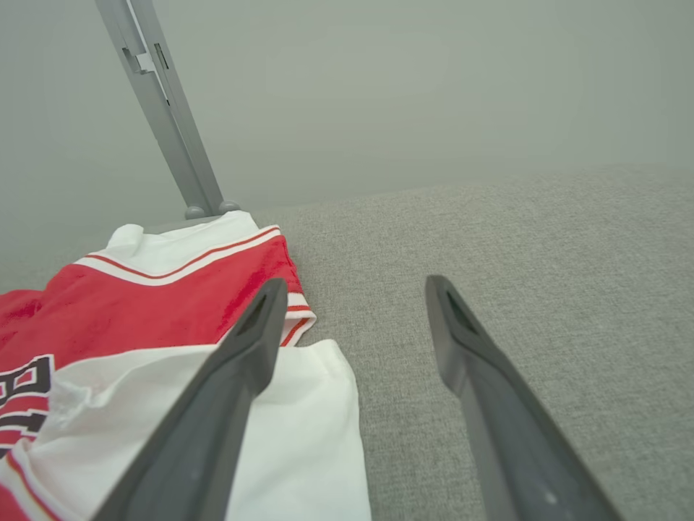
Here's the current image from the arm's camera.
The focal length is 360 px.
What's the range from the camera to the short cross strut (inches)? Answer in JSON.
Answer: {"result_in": null}
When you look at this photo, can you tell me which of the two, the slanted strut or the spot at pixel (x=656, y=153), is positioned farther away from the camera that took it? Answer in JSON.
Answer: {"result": "spot at pixel (x=656, y=153)"}
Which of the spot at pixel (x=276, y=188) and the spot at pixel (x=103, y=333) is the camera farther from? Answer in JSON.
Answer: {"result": "spot at pixel (x=276, y=188)"}
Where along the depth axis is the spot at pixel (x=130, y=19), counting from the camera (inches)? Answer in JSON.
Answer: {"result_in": 18.9}
